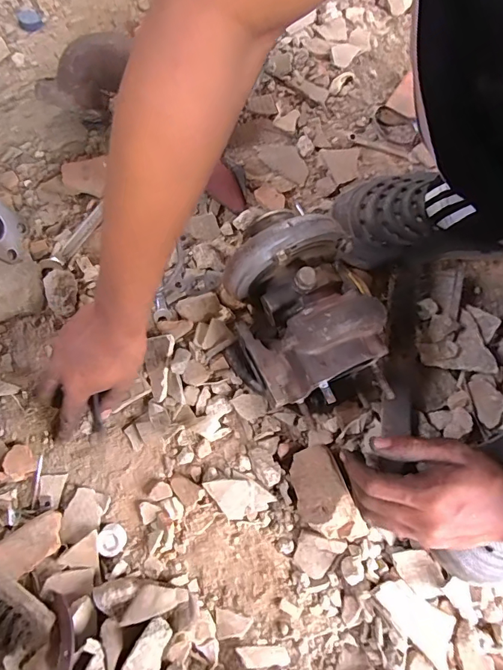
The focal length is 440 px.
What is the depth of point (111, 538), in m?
0.455
